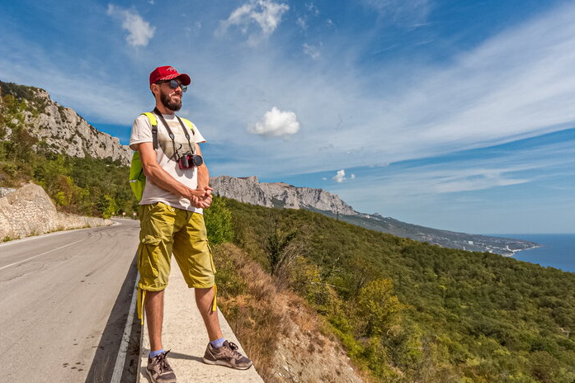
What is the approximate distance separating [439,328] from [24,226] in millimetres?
25534

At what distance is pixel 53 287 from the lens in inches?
301

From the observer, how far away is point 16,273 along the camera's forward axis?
894 centimetres

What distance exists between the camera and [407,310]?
2324 cm

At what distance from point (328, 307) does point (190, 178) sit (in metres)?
9.12

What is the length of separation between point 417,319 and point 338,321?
15972 millimetres

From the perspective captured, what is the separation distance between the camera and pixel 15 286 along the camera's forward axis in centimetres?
757

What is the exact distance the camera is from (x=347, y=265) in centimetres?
2025

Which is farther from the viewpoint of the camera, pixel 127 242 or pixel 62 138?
pixel 62 138

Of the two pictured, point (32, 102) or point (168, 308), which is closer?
point (168, 308)

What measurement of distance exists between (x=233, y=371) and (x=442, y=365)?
15.9 m

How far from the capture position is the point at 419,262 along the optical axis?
39.7 meters

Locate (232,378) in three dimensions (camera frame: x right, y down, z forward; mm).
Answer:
(-453, 1655, 2888)

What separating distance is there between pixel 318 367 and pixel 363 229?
42836 millimetres

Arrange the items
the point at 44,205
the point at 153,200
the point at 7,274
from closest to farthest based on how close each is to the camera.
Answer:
the point at 153,200 < the point at 7,274 < the point at 44,205

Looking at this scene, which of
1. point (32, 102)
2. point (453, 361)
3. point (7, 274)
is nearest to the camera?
point (7, 274)

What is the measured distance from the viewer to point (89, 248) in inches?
579

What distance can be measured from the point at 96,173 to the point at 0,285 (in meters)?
60.8

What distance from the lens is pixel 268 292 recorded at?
7.41 meters

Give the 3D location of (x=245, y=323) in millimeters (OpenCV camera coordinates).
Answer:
(-557, 1979, 4922)

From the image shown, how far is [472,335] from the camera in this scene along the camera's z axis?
24149mm

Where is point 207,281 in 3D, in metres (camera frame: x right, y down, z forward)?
(-0.66, 0.82, 3.07)

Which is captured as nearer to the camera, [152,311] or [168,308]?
[152,311]
